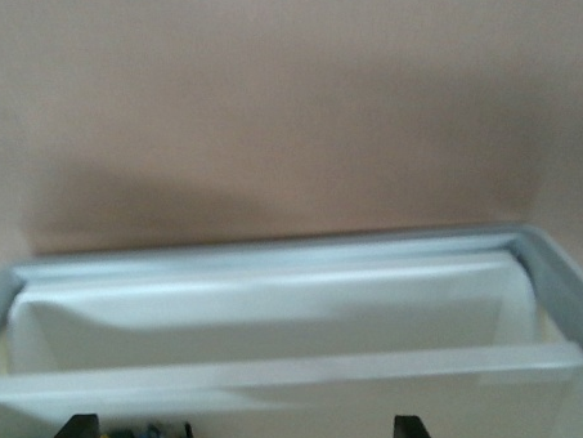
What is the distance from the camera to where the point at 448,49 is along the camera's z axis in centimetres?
21.7

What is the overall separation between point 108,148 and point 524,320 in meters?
0.218

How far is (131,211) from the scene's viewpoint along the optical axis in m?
0.254

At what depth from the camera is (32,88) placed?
0.729ft

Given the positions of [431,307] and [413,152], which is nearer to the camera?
[413,152]

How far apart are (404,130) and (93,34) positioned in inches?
5.60

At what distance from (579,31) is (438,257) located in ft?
0.372

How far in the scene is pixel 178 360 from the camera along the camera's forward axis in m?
0.273

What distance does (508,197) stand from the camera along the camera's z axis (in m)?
0.254

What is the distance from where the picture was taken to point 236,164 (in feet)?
0.794

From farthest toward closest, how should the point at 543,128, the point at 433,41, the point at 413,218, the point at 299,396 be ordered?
1. the point at 413,218
2. the point at 543,128
3. the point at 433,41
4. the point at 299,396

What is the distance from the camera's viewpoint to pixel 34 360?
0.246m

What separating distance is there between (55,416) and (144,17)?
0.549 feet

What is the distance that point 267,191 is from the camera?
0.819ft

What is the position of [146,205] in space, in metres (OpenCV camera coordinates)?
(-0.074, -0.007, 0.252)

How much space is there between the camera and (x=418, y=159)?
0.242 meters

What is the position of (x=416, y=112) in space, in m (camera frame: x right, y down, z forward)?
(0.056, -0.048, 0.231)

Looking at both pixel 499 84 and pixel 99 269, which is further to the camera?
pixel 99 269

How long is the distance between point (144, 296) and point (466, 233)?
0.166m

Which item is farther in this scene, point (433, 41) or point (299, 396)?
point (433, 41)

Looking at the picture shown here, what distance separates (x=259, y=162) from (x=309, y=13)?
0.069m

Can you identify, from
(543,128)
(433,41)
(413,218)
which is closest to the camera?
(433,41)

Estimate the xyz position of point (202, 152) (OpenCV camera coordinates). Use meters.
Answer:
(-0.042, -0.031, 0.239)
